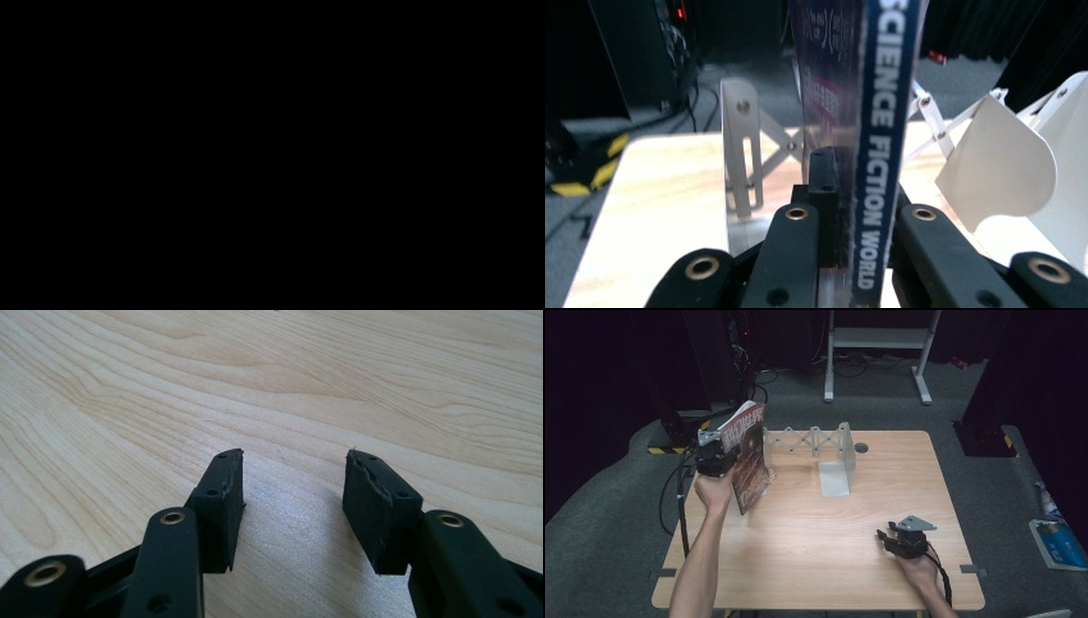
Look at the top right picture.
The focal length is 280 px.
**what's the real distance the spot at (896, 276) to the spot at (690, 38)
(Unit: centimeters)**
I'd say 179.6 centimeters.

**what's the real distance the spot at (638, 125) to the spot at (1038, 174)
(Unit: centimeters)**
I'd say 145.7 centimeters.

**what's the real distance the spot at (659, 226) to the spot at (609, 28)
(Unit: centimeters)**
I'd say 119.2 centimeters.

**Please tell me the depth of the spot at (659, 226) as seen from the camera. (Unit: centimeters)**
Somewhere near 29.2 centimeters.

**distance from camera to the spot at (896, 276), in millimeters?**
Close to 76 millimeters.

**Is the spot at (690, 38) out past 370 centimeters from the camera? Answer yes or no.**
no

